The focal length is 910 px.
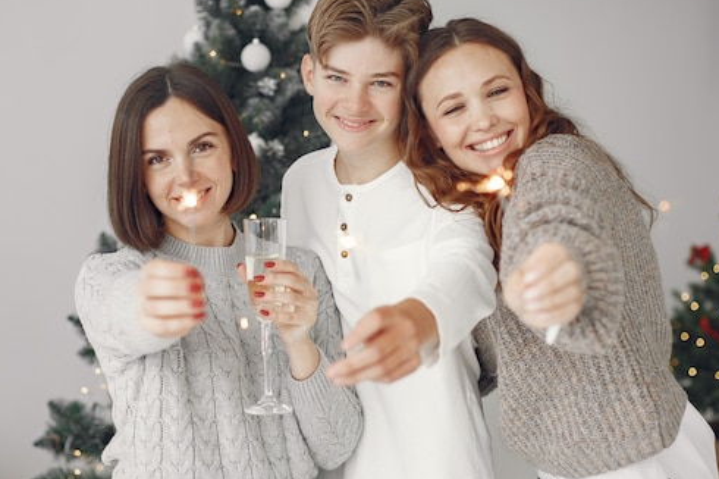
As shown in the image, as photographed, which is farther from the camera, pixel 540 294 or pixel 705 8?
pixel 705 8

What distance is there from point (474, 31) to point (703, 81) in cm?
451

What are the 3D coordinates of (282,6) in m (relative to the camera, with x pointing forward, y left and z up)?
(2.49, 0.21, 0.63)

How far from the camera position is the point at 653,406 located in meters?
1.50

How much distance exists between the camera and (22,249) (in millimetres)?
3192

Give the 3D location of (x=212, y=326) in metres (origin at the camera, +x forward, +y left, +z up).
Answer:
(1.60, 0.26, -0.15)

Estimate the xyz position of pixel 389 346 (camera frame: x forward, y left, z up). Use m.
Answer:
(1.11, -0.04, -0.13)

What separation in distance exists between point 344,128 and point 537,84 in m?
0.37

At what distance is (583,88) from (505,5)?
690 mm

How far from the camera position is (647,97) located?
17.7ft

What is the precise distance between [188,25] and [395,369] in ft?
8.78

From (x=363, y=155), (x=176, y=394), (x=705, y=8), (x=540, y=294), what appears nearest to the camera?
(x=540, y=294)

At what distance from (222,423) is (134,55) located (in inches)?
86.4

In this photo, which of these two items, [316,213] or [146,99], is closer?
[146,99]

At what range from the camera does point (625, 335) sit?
1477mm

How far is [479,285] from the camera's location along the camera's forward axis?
1.44 m

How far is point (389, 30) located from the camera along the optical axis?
1713 millimetres

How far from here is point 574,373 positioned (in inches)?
59.6

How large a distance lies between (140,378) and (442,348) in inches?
21.8

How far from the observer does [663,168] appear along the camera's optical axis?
17.9ft

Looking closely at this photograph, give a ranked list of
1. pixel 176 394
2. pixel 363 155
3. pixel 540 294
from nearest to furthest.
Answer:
pixel 540 294 < pixel 176 394 < pixel 363 155

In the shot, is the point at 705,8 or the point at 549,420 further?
the point at 705,8

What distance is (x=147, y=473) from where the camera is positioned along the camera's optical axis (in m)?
1.51
